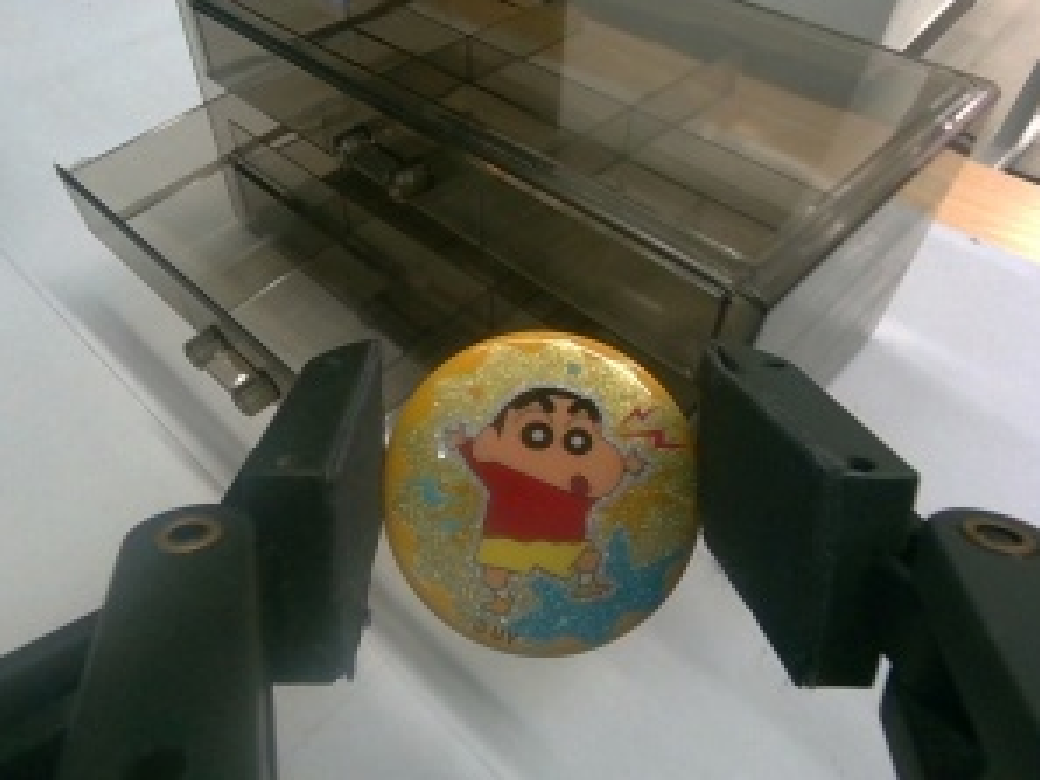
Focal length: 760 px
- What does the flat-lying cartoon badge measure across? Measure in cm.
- 3.6 centimeters
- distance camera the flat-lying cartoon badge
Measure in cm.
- 8.5 centimeters
